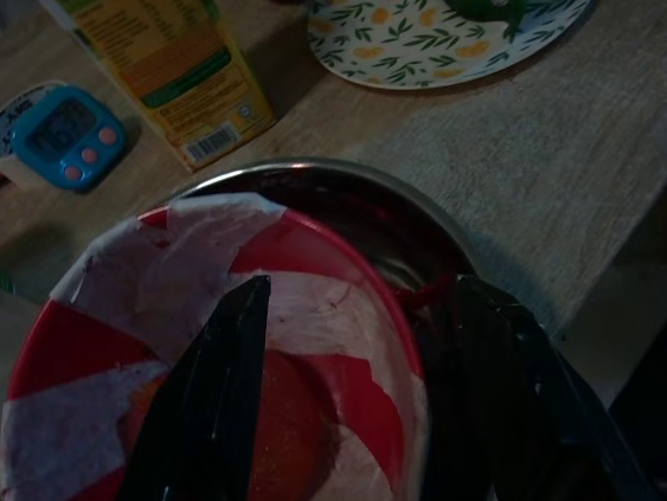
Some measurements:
Which sits further from the lens, point 542,70 or point 424,232? Answer: point 542,70
From this vantage point, how far off is point 352,199, in centimeters? Answer: 20.8cm
Which of point 635,353 and point 220,312 is at the front, depth-wise? Answer: point 220,312
Find the distance between point 39,171 and the camera. Answer in centimeters. Answer: 35.5cm
Is point 371,284 nearer than 30cm to the camera or not? Yes or no? Answer: yes
Kindly provide the distance between point 635,353 and point 371,284. Answer in centimeters. Answer: 86.1cm
